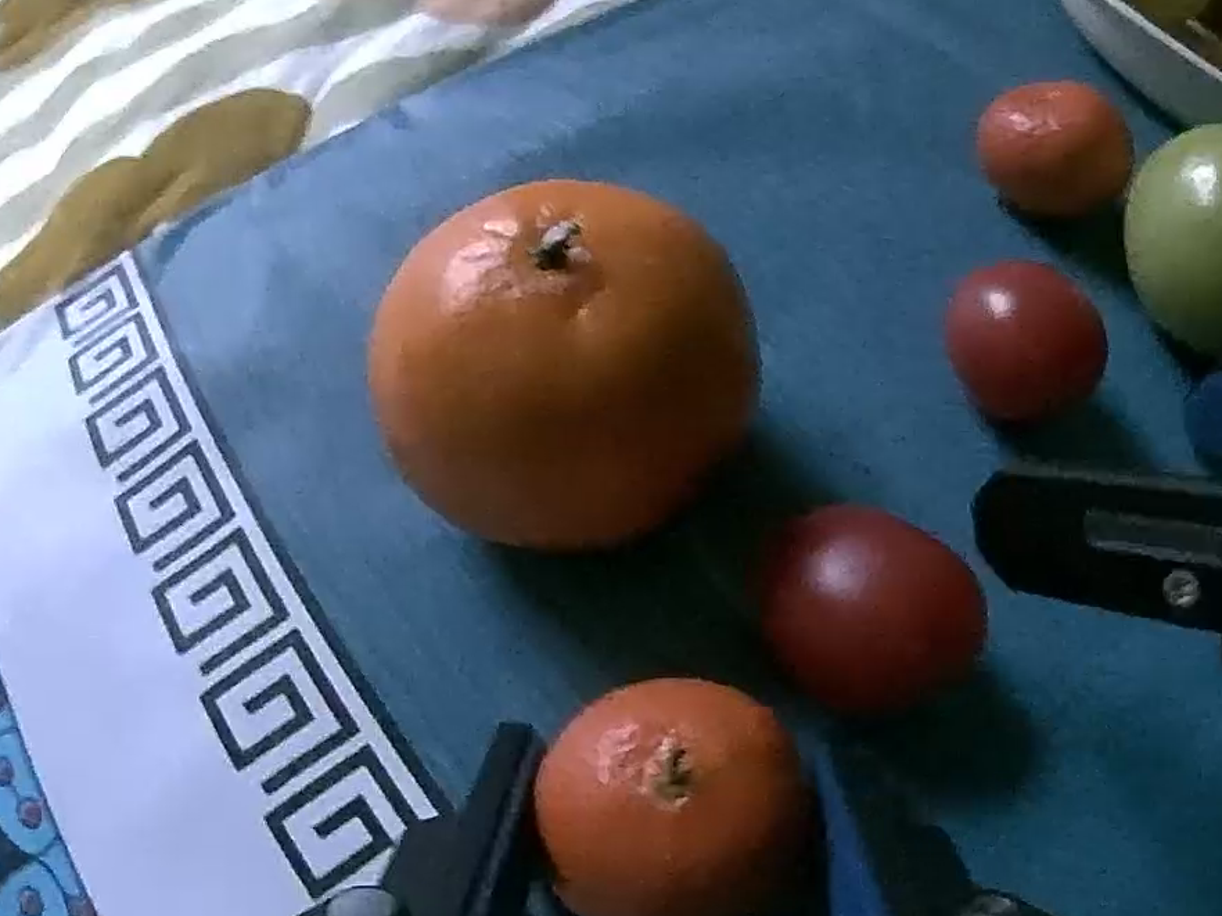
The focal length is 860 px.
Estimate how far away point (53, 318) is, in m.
0.17
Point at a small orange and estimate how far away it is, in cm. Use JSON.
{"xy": [672, 812], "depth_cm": 9.7}
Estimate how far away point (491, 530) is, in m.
0.12
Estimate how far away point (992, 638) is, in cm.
13.9
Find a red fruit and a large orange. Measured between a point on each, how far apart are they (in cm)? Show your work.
Red fruit: at (874, 599), depth ≈ 11.7 cm
Large orange: at (557, 369), depth ≈ 10.9 cm
Offset across the image ≈ 5.3 cm
Depth offset = 11.7 - 10.9 = 0.8 cm
Distance = √(offset across the image² + depth offset²) = √(5.3² + 0.8²) = 5.4 cm
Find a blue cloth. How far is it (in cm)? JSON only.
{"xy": [626, 104], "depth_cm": 20.5}
